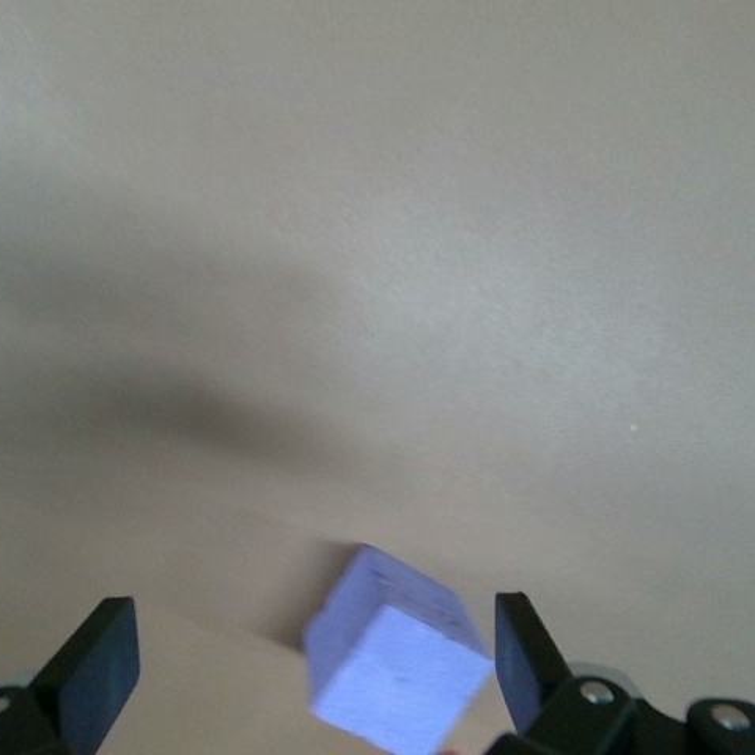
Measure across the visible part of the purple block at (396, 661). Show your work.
Real span: about 7.7 cm
Endpoints: (322, 610), (465, 708)
Apparent span = sqrt((465 - 322)^2 + (708 - 610)^2) = 173 px
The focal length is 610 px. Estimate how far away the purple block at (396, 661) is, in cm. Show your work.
Depth = focal length * real span / apparent span = 610 * 7.7 / 173 = 27.2 cm
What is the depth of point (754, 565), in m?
0.324
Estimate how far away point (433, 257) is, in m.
0.284
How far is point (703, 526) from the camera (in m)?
0.318
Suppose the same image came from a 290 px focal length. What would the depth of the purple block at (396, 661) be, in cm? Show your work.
Depth = focal length * real span / apparent span = 290 * 7.7 / 173 = 12.9 cm
